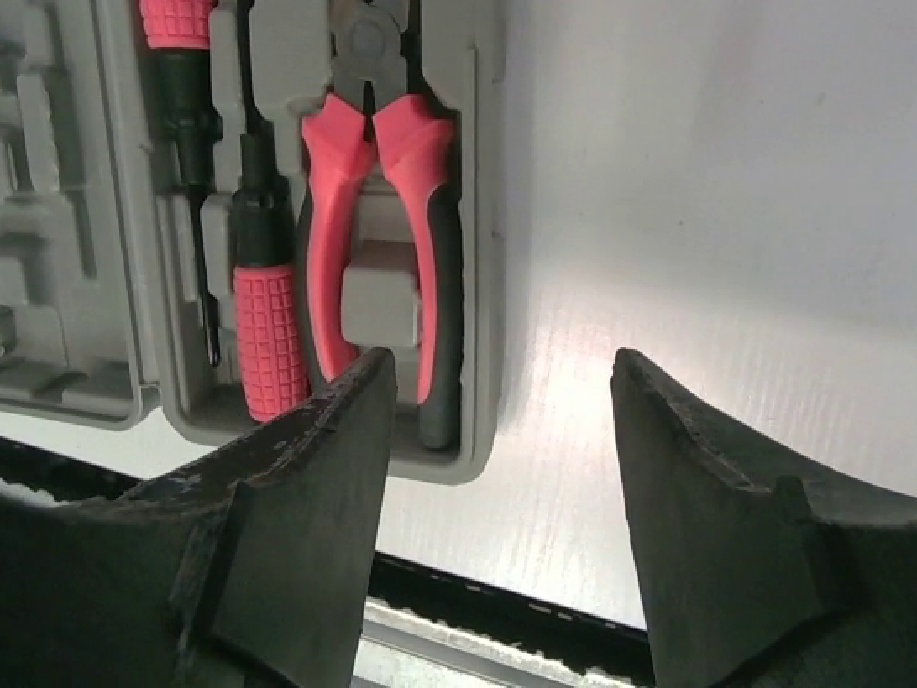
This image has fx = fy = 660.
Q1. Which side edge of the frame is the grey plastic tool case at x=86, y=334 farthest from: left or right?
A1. right

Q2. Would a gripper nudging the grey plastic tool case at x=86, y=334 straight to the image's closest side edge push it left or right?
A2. left

